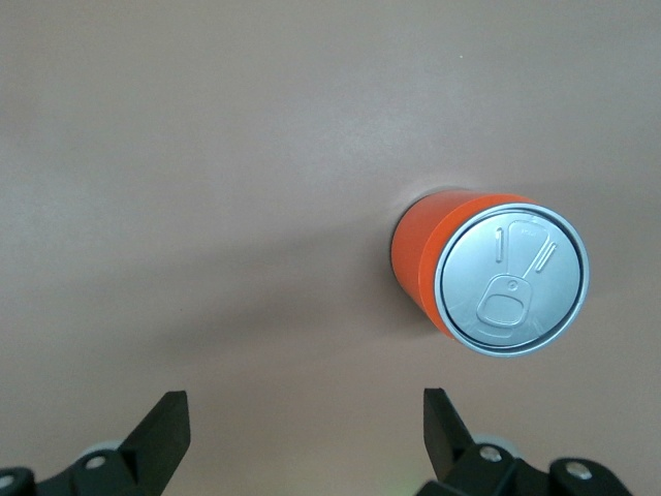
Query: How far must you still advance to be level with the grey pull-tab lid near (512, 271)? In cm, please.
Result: approximately 25.5 cm
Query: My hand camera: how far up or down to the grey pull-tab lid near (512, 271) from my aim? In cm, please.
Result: 0.7 cm up
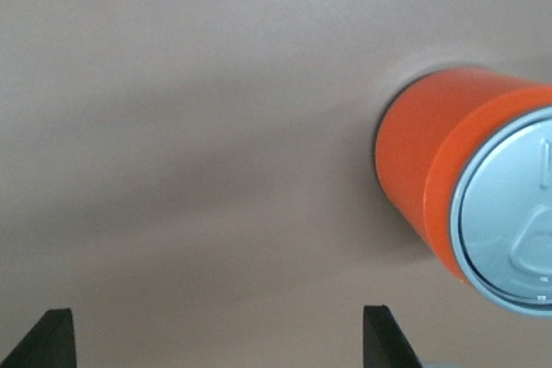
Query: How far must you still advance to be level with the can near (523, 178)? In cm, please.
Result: approximately 19.1 cm
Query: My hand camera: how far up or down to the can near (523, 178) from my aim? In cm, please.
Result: 0.6 cm up
